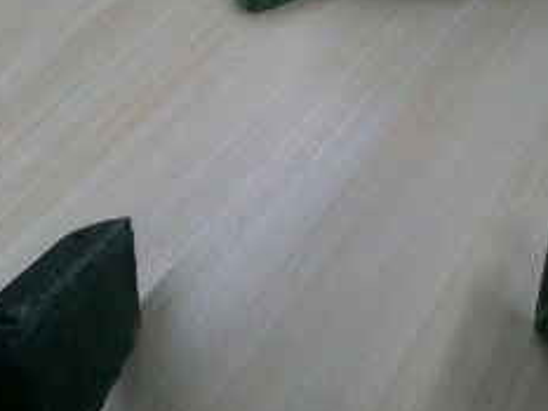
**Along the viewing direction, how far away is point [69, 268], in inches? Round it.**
roughly 3 inches

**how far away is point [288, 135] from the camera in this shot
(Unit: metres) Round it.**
roughly 0.13 metres

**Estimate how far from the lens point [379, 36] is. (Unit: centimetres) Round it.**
roughly 14 centimetres

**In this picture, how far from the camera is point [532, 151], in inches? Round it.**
roughly 5 inches

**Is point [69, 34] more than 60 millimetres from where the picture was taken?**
yep

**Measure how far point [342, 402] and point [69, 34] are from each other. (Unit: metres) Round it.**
roughly 0.12 metres

